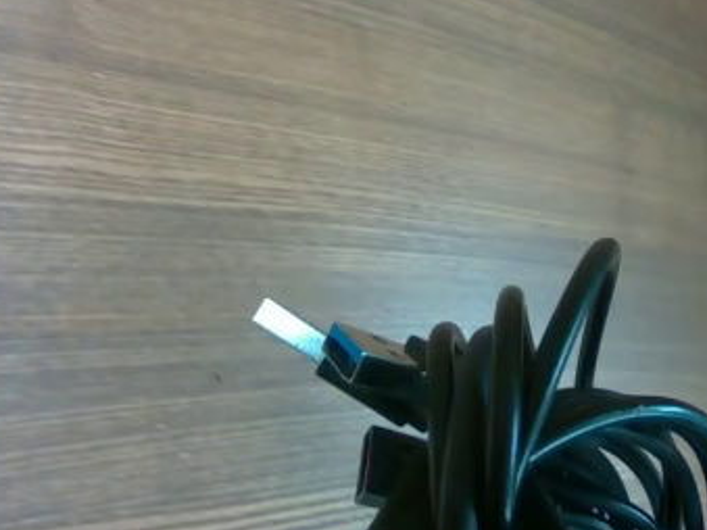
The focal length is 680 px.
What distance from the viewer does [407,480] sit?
8.3cm

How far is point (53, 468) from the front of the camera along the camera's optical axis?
0.26m

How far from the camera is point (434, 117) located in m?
0.36

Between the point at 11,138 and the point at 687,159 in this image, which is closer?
the point at 11,138

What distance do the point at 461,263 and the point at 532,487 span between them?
0.29m

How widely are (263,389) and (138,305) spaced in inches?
2.44

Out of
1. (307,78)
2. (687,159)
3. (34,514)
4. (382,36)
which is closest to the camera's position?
(34,514)

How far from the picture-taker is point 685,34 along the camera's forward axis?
1.624ft

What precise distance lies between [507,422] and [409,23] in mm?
326

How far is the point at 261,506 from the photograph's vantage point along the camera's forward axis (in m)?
0.30

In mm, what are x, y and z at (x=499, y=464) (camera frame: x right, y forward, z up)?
(16, 74, -22)

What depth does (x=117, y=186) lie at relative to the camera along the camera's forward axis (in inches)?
11.25

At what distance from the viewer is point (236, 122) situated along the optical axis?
312 mm

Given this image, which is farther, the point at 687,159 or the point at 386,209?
the point at 687,159

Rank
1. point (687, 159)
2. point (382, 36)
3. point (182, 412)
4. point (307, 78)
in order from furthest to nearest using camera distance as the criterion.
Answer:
1. point (687, 159)
2. point (382, 36)
3. point (307, 78)
4. point (182, 412)

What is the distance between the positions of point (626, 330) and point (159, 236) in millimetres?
292

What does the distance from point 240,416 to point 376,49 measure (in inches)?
7.59

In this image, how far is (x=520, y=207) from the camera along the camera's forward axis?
1.273 ft

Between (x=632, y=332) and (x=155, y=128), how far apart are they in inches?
12.26

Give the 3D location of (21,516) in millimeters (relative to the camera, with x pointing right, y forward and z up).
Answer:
(-113, 259, -87)

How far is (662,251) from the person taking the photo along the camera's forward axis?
44.9 centimetres

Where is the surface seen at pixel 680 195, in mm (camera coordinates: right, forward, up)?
(242, 469, 52)

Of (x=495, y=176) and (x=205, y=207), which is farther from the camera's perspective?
(x=495, y=176)
